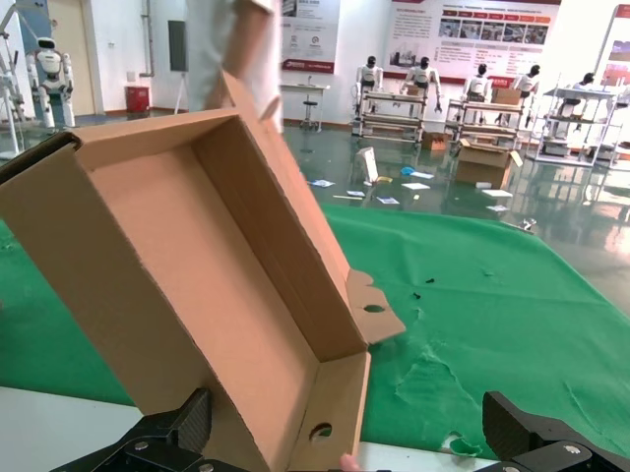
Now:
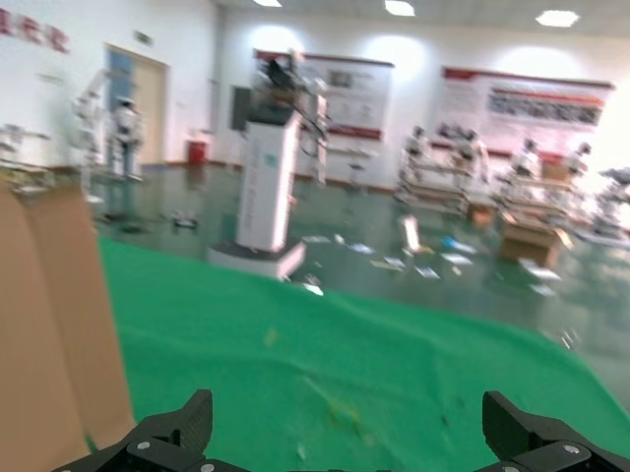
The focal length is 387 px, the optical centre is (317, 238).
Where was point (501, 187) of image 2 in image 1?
[454, 114]
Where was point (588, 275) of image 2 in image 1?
[536, 193]
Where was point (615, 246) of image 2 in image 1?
[561, 164]
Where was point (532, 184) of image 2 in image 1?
[484, 109]
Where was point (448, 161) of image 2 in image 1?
[402, 91]
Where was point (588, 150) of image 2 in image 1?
[537, 72]
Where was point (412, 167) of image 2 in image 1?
[366, 98]
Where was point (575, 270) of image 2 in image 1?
[525, 189]
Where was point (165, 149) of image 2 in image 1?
[101, 97]
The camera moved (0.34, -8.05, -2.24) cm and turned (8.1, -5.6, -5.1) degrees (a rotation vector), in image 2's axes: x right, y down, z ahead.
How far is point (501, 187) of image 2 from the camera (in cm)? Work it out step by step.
Match in image 1: (454, 114)
Lens distortion: small
With the camera's turn undone = (454, 114) rotated by (-8.1, 5.6, 5.1) degrees = (501, 183)
Parallax in y = 183 - 187 = -4 px, too small to triangulate
Estimated depth ≈ 642.7 cm
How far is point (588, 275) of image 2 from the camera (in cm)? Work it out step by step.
Match in image 1: (536, 193)
Lens distortion: small
With the camera's turn undone = (536, 193) rotated by (-8.1, 5.6, 5.1) degrees = (589, 269)
Parallax in y = 269 - 275 = -6 px, too small to triangulate
Estimated depth ≈ 424.5 cm
